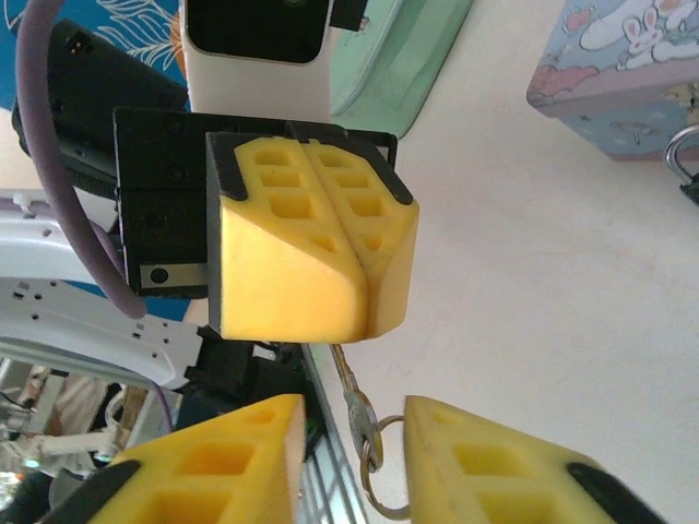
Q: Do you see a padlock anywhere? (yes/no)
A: yes
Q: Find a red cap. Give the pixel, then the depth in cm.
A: red cap not visible
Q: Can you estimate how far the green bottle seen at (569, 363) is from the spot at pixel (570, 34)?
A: not in view
